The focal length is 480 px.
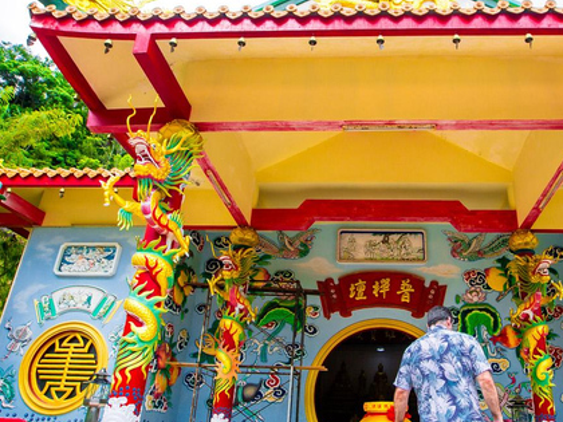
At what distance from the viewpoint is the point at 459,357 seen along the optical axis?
2.61 meters

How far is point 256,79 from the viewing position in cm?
505

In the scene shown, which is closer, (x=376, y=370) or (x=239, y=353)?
(x=239, y=353)

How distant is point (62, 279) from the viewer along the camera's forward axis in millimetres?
7555

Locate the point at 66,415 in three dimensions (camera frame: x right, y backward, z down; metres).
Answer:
(-2.75, -6.81, 2.71)

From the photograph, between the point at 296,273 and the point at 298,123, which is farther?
the point at 296,273

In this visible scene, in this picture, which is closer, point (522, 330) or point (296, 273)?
point (522, 330)

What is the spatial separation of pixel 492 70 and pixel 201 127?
9.82ft

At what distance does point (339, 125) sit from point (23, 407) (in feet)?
18.7

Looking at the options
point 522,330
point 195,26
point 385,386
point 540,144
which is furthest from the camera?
point 385,386

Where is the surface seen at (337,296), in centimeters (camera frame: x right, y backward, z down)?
(92, -760, 138)

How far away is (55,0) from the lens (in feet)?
15.1

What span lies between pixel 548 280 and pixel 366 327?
9.51 feet

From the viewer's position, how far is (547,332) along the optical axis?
20.2ft

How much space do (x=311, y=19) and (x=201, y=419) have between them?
6134mm

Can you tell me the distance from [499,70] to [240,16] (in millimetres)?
2500

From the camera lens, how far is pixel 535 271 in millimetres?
6156

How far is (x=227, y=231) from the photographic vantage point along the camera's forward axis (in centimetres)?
804

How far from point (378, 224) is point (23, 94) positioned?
18116mm

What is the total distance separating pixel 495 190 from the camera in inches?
265

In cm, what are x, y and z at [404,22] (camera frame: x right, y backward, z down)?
(105, -397, -161)

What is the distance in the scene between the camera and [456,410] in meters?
2.45

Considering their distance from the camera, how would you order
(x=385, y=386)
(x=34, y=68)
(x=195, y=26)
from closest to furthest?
(x=195, y=26) < (x=385, y=386) < (x=34, y=68)
